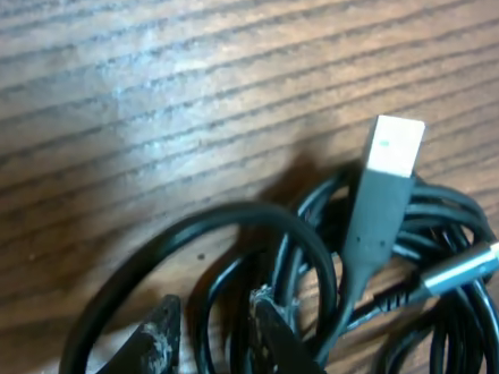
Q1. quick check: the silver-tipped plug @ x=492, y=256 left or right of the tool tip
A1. Right.

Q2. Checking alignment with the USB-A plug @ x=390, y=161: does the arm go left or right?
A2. Right.

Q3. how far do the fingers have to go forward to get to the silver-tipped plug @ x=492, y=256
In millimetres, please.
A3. About 16 mm.

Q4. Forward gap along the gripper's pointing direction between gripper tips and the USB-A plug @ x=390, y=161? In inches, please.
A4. About 0.6 in.

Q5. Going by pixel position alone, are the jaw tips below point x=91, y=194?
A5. Yes.

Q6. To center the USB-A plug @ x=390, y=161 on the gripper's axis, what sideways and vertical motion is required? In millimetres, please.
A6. Right: 43 mm, up: 37 mm.

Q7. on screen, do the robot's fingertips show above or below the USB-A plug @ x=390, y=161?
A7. Below.

